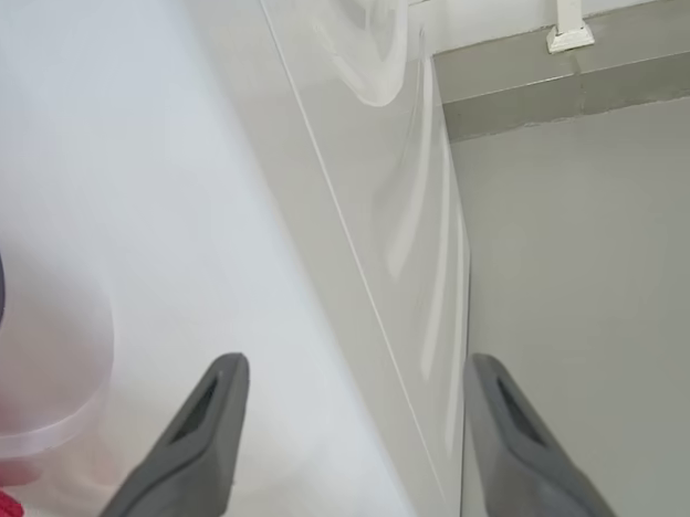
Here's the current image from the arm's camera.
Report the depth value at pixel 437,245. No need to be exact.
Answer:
It's about 47cm away.
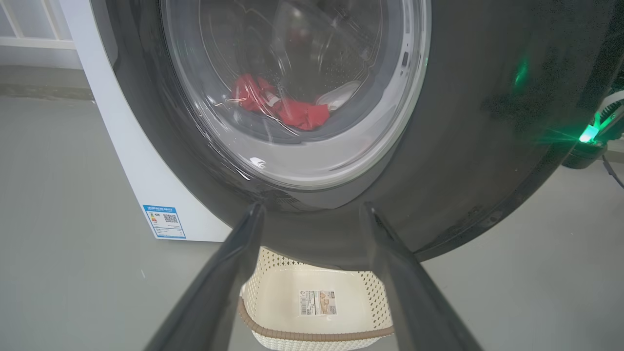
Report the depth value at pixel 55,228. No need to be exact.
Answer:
It's about 59cm away.
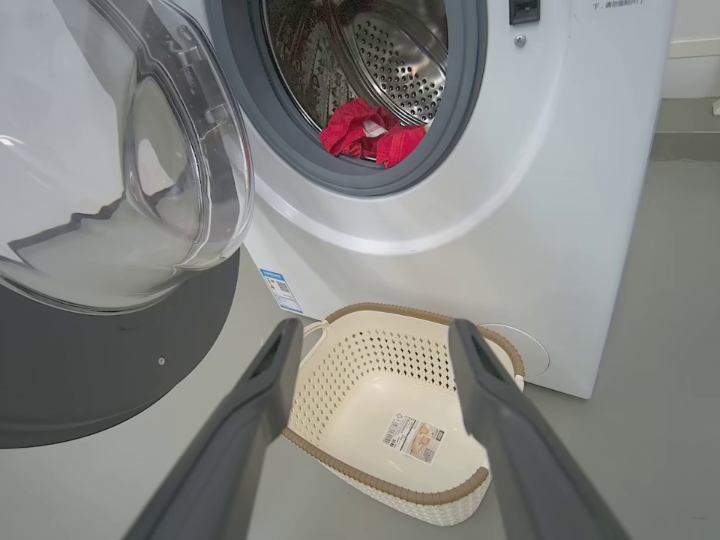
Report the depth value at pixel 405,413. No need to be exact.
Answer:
It's about 55cm away.
